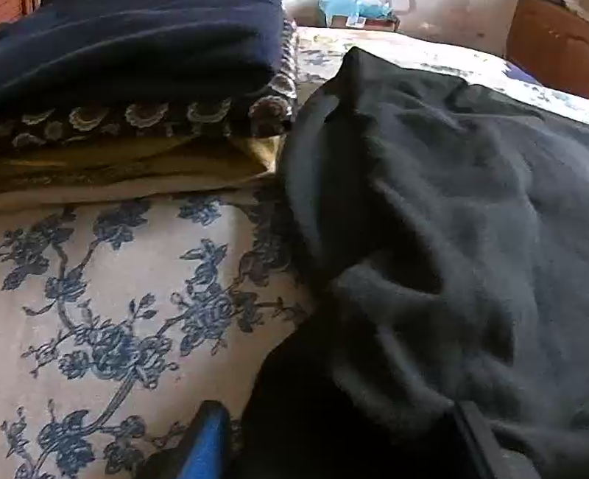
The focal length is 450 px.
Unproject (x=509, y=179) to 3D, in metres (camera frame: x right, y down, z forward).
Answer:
(0.096, -0.029, 0.189)

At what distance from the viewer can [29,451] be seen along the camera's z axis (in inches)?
4.05

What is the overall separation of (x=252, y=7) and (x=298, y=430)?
168 millimetres

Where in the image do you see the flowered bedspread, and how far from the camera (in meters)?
(91,337), 0.135 meters

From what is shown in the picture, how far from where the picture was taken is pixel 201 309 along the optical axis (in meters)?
0.15

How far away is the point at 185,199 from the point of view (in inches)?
7.60

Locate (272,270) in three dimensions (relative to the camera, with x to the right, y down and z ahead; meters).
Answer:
(-0.008, 0.011, 0.165)

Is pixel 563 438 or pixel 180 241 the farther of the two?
pixel 180 241

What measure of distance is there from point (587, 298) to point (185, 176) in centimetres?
17.2

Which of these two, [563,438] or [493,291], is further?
[493,291]

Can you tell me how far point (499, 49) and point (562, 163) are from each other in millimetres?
2284

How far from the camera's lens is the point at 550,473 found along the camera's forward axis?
0.326 feet

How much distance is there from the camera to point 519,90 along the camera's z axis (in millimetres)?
377

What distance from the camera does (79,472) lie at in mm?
101

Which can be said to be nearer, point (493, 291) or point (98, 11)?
point (493, 291)

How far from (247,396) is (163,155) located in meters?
0.10

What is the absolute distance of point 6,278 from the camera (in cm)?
15.0

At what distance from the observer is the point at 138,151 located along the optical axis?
16.9 cm

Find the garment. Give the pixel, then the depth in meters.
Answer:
(555, 278), 0.160 meters
